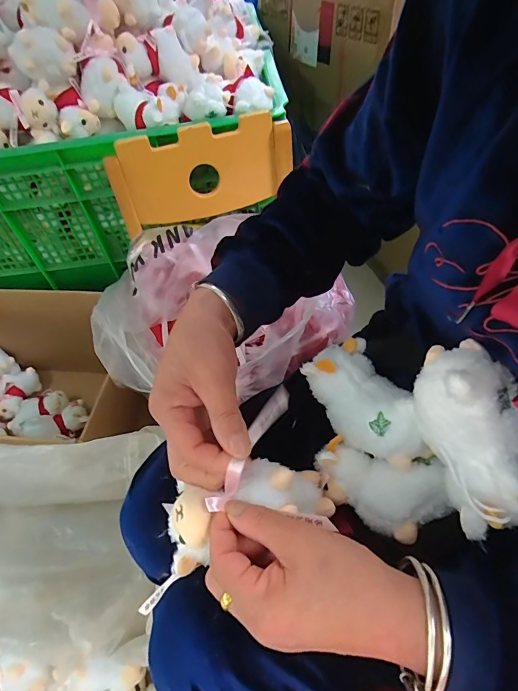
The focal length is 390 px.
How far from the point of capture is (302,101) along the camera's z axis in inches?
35.64

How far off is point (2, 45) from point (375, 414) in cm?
76.6

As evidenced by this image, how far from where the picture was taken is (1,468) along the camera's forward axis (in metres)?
0.562

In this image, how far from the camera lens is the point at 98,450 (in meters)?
0.557

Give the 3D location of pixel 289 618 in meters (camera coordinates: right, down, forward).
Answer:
(0.017, 0.152, 0.218)

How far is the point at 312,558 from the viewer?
0.769ft

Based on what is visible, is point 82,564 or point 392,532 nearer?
point 392,532

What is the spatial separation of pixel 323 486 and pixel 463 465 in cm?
11.1

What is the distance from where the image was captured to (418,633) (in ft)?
0.696

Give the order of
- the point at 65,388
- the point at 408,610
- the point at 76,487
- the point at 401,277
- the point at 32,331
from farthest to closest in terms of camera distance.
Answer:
the point at 65,388 → the point at 32,331 → the point at 76,487 → the point at 401,277 → the point at 408,610

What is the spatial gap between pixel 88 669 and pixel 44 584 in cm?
14.5

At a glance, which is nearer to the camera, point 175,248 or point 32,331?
point 175,248

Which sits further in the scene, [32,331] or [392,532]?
[32,331]

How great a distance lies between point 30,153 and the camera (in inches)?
23.13

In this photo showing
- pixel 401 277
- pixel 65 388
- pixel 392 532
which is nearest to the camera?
pixel 392 532

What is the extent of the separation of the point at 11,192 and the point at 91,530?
57.1 cm

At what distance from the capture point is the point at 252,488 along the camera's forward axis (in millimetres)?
291

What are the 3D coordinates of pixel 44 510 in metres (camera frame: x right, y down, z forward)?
(-0.353, 0.271, 0.635)

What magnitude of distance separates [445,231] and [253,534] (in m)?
0.243

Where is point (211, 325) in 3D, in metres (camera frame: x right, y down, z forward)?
(-0.037, -0.015, 0.299)

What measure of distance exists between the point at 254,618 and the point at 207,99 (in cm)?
65.1

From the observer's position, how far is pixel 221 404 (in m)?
0.278

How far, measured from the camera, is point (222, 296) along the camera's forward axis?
1.094 ft
